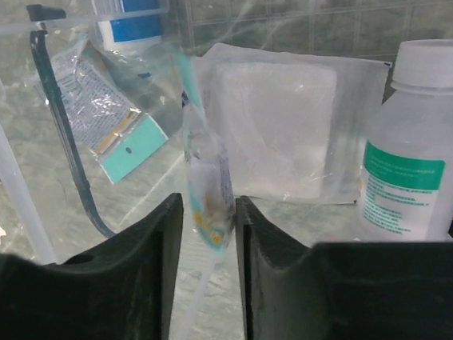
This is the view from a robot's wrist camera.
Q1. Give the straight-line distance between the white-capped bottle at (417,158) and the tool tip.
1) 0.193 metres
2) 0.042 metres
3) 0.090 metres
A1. 3

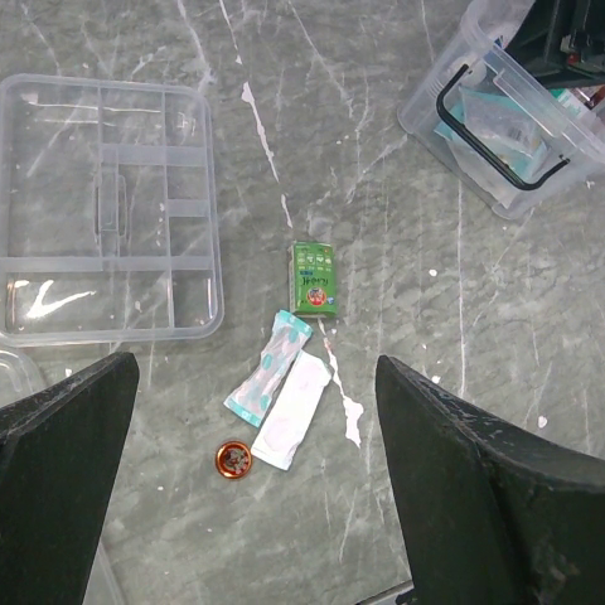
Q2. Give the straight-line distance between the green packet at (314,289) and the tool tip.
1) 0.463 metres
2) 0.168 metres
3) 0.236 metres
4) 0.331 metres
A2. 3

